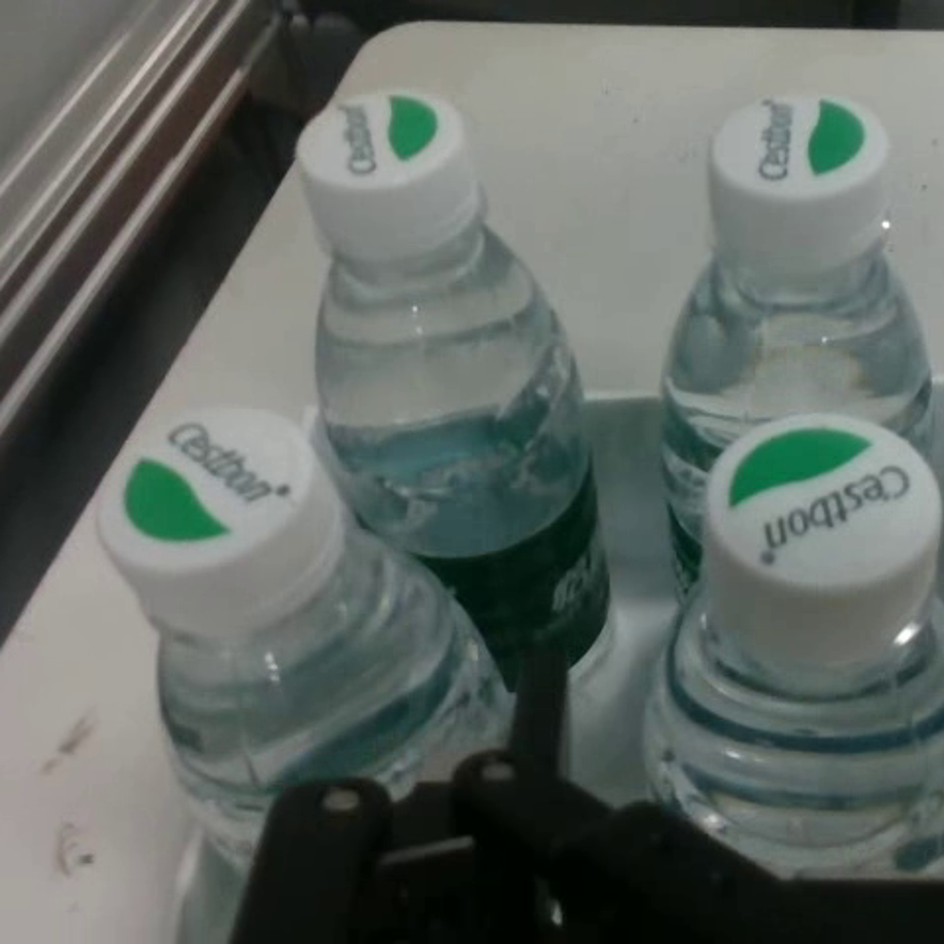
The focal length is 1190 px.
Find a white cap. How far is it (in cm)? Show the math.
Pixel: (221, 520)
Endpoints: (164, 431), (284, 616)
Span in the image = sqrt((284 - 164)**2 + (616 - 431)**2) = 221 px
Real span ~ 3.2 cm
Distance = focal length * real span / span in the image = 1190 * 3.2 / 221 = 17.2 cm
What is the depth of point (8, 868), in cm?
33.9
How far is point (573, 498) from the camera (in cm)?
28.0
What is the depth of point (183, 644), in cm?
17.8
